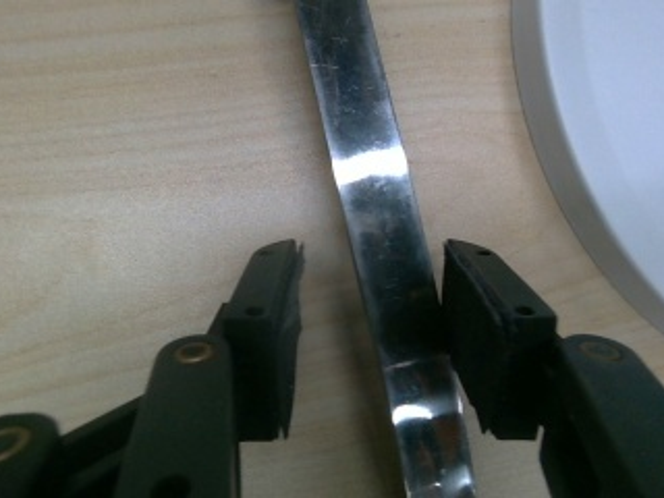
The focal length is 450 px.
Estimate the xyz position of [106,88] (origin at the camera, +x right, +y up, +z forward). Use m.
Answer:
(-0.054, 0.039, 0.107)

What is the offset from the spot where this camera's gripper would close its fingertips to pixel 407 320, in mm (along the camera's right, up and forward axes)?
(6, -6, -25)

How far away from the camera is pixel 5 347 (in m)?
0.103

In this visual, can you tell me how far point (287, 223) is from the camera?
112mm

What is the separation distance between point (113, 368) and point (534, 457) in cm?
10.7

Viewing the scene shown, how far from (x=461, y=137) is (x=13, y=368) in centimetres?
12.3

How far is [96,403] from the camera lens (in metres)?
0.105

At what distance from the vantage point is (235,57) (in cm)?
11.2

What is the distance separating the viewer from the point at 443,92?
118 millimetres

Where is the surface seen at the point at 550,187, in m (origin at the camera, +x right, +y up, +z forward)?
(0.058, 0.016, 0.120)

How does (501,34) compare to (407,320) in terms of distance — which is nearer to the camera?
(407,320)

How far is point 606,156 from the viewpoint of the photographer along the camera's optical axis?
0.111 m

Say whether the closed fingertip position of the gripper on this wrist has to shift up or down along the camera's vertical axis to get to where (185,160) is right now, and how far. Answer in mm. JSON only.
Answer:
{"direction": "up", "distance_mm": 29}

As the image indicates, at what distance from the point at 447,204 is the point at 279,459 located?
0.077 metres

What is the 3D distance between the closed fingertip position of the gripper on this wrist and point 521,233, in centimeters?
4.4

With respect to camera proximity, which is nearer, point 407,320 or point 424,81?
point 407,320

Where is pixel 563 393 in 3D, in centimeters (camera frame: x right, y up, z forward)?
(3.3, -2.1, 6.4)

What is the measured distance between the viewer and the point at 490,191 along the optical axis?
0.389 ft

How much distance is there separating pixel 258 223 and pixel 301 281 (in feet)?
0.059

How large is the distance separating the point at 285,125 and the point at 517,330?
74 mm

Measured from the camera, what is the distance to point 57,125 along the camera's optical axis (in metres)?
0.106

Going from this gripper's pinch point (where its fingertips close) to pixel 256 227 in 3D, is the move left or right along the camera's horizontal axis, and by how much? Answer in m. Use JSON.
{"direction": "left", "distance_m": 0.027}

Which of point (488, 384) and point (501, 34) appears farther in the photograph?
point (501, 34)

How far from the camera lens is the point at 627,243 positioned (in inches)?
4.38

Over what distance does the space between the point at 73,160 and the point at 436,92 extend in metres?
0.092
